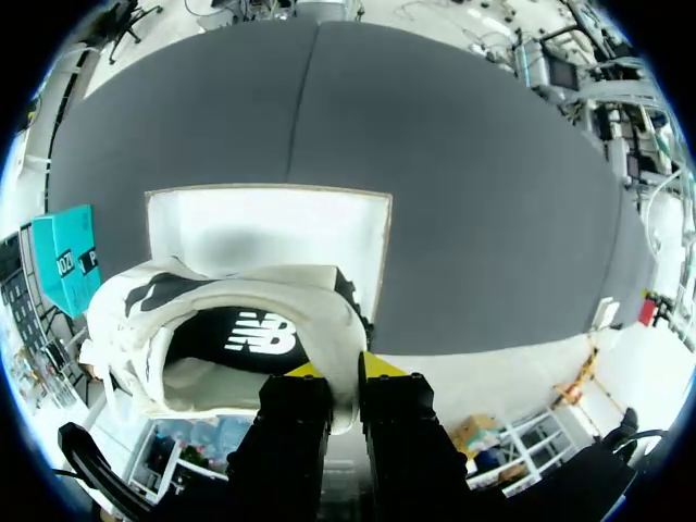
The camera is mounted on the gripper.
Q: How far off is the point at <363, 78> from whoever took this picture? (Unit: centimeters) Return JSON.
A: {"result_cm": 29}
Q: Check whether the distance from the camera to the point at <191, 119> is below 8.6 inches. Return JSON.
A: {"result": false}
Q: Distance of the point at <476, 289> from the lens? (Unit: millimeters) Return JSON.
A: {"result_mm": 441}
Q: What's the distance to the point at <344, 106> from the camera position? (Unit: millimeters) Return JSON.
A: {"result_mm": 310}
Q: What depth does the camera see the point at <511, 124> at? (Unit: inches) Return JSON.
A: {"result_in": 13}
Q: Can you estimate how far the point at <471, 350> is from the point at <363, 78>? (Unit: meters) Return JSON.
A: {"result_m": 0.64}
